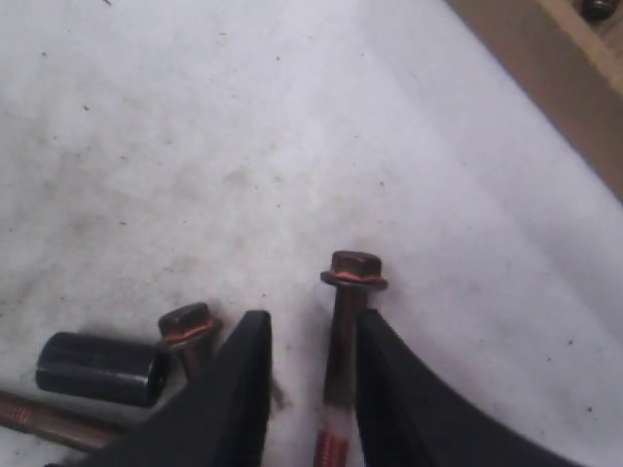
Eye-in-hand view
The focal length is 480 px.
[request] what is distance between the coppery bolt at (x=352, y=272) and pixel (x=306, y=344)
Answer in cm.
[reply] 3.0 cm.
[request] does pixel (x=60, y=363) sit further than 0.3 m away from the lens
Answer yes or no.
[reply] No.
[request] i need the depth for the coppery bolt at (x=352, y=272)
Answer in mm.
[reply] 142 mm.
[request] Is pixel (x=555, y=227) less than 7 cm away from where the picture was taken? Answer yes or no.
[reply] No.
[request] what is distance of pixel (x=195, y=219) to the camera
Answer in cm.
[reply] 15.6 cm.
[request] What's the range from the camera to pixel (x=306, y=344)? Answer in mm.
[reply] 153 mm.
